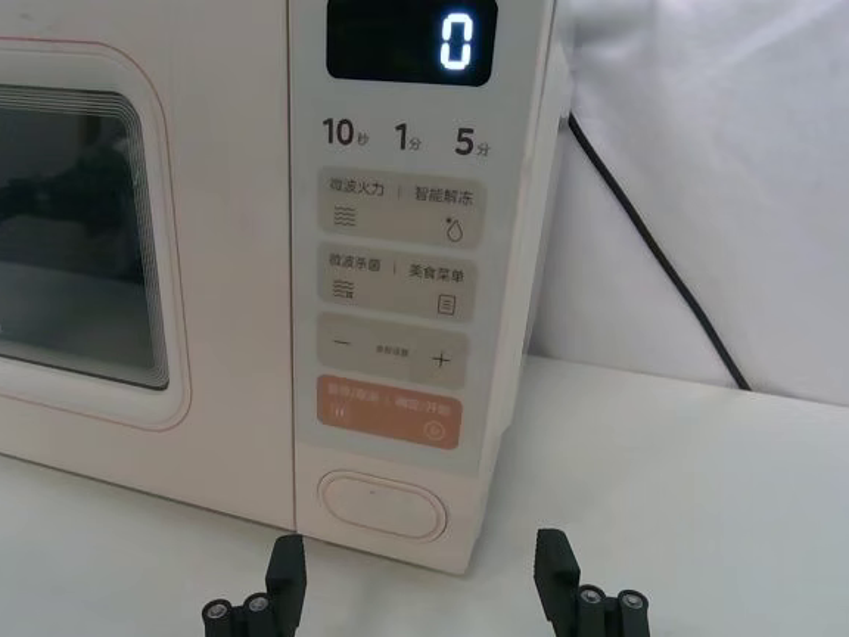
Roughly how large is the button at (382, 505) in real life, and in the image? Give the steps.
Real size ~ 5.8 cm
Endpoints: (318, 489), (446, 521)
Size in pixels = sqrt((446 - 318)**2 + (521 - 489)**2) = 132 px
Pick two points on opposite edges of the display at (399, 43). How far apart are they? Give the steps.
Real size ~ 5.3 cm
Endpoints: (327, 43), (494, 43)
Size in pixels = 494 - 327 = 167 px
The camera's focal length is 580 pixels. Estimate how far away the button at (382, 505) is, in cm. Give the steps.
Depth = focal length * real size / size in pixels = 580 * 5.8 / 132 = 25.5 cm
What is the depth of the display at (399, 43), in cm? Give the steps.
Depth = focal length * real size / size in pixels = 580 * 5.3 / 167 = 18.4 cm
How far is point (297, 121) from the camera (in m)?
0.196
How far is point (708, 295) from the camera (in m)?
0.461
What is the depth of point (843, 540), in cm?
30.9
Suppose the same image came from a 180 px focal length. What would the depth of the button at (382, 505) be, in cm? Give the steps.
Depth = focal length * real size / size in pixels = 180 * 5.8 / 132 = 7.9 cm
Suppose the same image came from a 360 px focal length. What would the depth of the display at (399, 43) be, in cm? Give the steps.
Depth = focal length * real size / size in pixels = 360 * 5.3 / 167 = 11.4 cm
